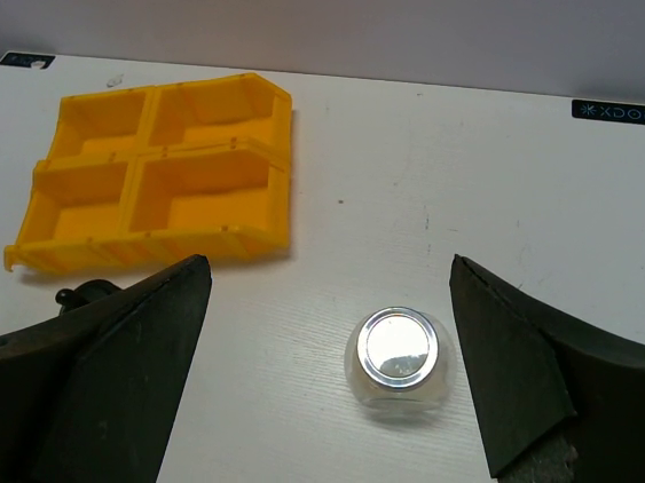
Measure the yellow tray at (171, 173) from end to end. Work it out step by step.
True size ~ 32.8 cm
Opposite edges: (33, 181), (289, 163)
Size in pixels = sqrt((289 - 33)**2 + (181 - 163)**2) = 257 px
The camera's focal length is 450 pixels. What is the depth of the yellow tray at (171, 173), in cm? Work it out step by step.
Depth = focal length * true size / size in pixels = 450 * 32.8 / 257 = 57.4 cm
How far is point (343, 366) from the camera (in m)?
0.470
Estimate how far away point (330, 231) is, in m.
0.555
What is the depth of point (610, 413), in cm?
5.9
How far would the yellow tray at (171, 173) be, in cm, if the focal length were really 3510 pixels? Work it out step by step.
Depth = focal length * true size / size in pixels = 3510 * 32.8 / 257 = 448.0 cm
